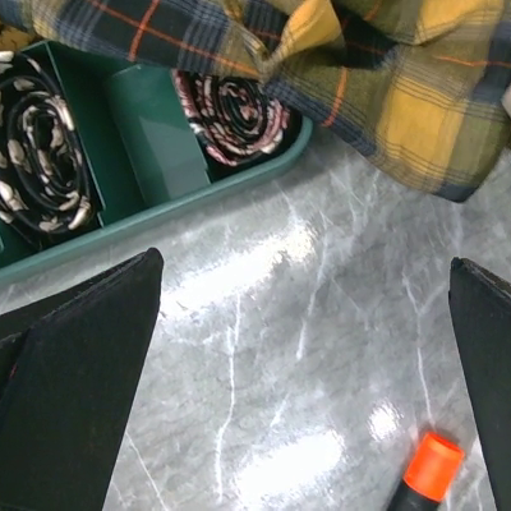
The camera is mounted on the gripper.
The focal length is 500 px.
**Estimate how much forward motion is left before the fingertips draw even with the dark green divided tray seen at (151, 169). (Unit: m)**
0.150 meters or so.

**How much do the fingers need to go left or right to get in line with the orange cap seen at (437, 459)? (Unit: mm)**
Should be 75 millimeters right.

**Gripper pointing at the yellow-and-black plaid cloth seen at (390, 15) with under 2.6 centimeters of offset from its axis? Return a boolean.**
False

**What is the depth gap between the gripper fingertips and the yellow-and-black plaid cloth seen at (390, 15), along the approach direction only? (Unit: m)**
0.170 meters ahead.

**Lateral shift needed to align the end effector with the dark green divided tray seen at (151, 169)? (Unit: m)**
Just about 0.112 meters left.

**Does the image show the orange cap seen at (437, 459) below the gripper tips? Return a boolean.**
True.

